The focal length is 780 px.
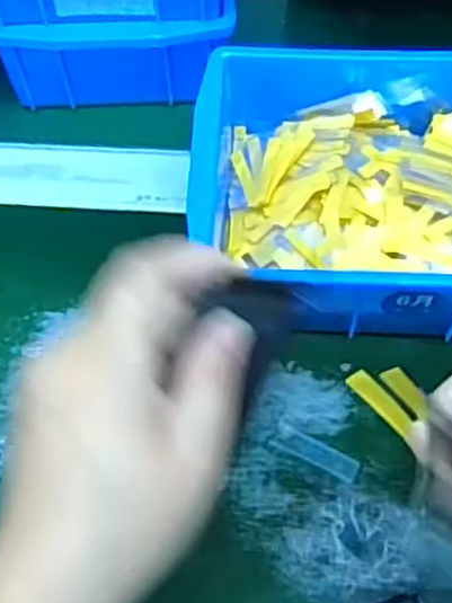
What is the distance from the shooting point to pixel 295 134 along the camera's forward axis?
0.407 metres

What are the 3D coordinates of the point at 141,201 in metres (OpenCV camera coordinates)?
(-0.046, -0.054, 0.429)

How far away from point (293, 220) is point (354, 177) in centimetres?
3.7

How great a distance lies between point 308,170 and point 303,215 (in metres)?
0.025

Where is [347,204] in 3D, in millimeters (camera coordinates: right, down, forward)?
(60, -48, 387)

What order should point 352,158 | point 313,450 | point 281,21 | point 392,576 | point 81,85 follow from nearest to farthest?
point 392,576 → point 313,450 → point 352,158 → point 81,85 → point 281,21

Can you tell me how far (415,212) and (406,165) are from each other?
0.029 meters

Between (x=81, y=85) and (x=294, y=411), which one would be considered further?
(x=81, y=85)

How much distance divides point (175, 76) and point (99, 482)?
0.934ft

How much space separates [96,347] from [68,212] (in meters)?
0.210

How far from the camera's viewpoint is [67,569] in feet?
0.723

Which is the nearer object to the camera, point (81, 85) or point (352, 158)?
point (352, 158)

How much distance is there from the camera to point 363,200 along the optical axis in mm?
385

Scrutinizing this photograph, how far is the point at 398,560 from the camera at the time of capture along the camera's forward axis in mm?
327

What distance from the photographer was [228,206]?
0.402 m

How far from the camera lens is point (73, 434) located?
222 millimetres

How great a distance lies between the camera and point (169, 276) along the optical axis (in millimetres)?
246

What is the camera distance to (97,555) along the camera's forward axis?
0.725ft

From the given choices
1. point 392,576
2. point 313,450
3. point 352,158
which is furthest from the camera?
point 352,158

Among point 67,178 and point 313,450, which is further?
point 67,178

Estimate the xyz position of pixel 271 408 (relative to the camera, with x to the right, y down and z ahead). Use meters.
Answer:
(0.022, 0.052, 0.370)

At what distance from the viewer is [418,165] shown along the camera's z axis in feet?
1.296

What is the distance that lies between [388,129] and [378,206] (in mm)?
57
